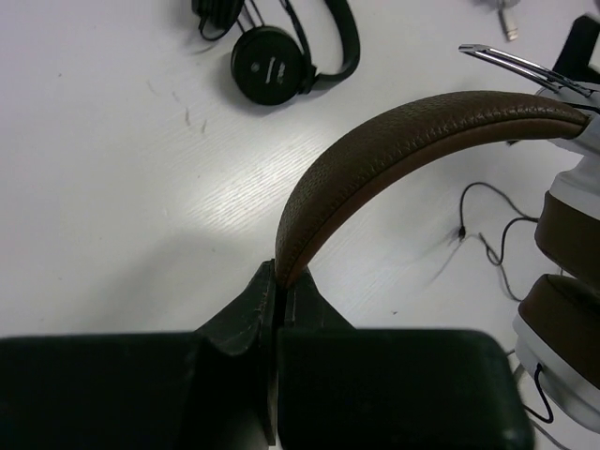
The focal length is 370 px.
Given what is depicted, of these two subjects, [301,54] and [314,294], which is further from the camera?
[301,54]

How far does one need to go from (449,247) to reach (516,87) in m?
0.28

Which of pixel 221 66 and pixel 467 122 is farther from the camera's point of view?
pixel 221 66

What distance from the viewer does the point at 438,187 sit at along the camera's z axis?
457mm

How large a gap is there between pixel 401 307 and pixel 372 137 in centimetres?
34.7

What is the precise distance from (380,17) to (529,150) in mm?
294

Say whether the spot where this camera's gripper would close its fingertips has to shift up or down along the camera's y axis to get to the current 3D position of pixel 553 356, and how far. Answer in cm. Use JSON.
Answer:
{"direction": "down", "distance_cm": 3.6}

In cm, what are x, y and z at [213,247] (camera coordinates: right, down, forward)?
(-8.3, 2.0, 34.0)

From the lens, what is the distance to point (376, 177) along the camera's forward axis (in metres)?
0.10

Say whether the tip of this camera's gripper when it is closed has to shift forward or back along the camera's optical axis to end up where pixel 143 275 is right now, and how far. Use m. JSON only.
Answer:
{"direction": "forward", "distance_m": 0.165}

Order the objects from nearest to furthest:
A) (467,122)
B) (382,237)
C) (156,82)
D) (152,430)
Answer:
(152,430) < (467,122) < (156,82) < (382,237)

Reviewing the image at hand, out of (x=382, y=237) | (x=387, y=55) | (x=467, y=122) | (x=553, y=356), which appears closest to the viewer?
(x=467, y=122)

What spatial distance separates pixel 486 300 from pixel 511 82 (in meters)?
0.32

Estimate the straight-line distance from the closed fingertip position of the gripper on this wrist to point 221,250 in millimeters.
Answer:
206

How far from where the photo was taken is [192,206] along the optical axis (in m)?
0.34

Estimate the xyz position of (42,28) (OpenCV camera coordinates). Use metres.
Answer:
(-0.214, -0.161, 0.298)

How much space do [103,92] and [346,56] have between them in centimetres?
25.2

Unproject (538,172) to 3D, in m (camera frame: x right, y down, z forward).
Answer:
(0.349, -0.079, 0.541)

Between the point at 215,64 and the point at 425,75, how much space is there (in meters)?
0.27

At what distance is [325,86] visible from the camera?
14.85 inches

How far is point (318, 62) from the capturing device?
1.317 ft

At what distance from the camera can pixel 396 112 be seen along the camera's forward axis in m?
0.11

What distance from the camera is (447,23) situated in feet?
1.61

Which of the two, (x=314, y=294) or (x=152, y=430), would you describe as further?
(x=314, y=294)

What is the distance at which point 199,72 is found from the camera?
348 millimetres

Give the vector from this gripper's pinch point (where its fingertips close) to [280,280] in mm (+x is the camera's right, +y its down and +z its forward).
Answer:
(0, -1, -33)

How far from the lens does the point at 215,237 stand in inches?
13.44
